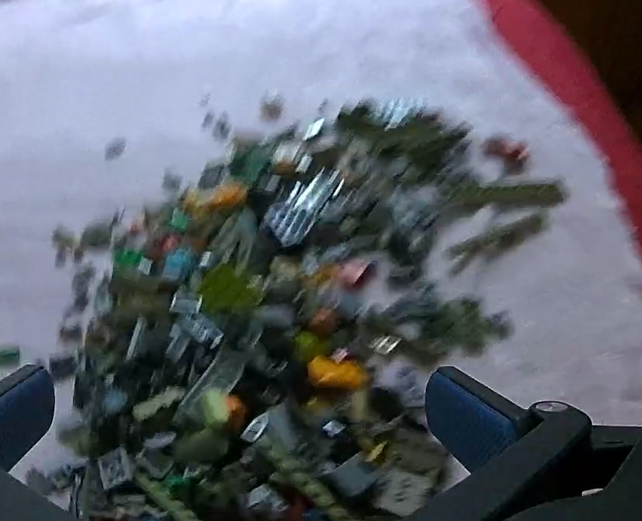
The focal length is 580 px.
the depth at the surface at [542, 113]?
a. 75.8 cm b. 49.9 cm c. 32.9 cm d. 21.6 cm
b
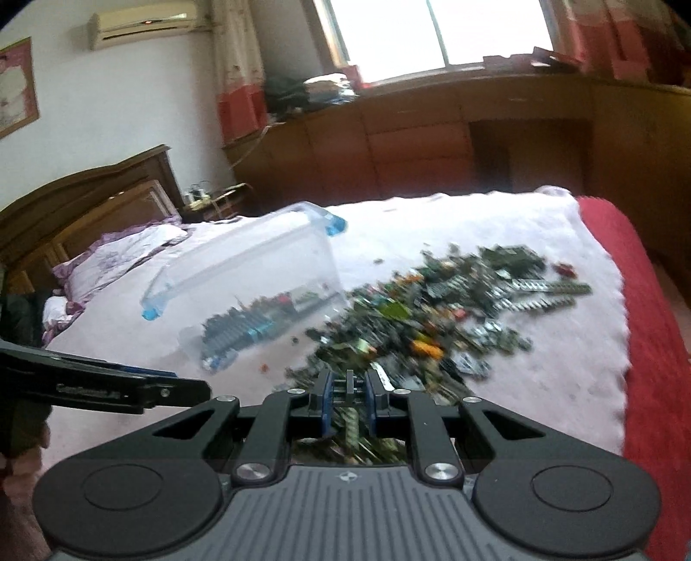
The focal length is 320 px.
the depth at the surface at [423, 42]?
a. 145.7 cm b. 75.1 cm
a
